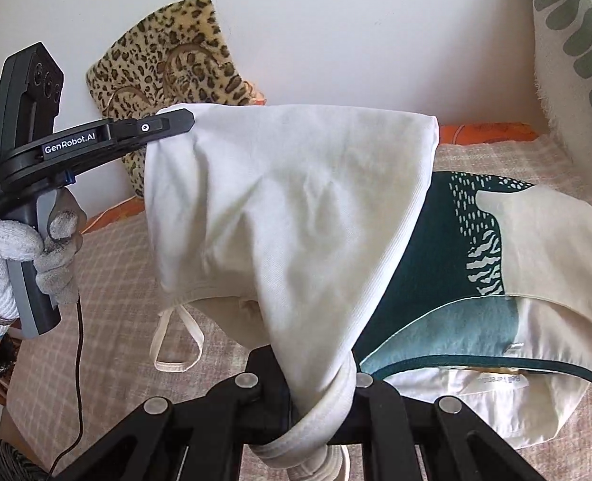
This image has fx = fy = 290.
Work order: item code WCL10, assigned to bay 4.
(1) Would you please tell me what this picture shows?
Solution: A black gripper device is holding up a piece of white cloth over a checked bed cover, with a leopard-print cushion in the background.
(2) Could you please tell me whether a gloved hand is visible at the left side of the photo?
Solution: Yes, there is one.
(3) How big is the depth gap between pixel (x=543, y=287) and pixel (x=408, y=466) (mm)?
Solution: 103
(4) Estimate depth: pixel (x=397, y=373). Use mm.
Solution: 172
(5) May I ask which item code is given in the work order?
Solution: WCL10
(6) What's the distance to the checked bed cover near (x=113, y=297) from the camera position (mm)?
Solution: 406
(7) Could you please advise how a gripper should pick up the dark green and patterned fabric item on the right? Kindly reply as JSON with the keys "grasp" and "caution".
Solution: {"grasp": "Pinch a loose edge or fold gently and lift slowly", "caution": "Avoid pulling hard on the seams or catching the cloth underneath"}
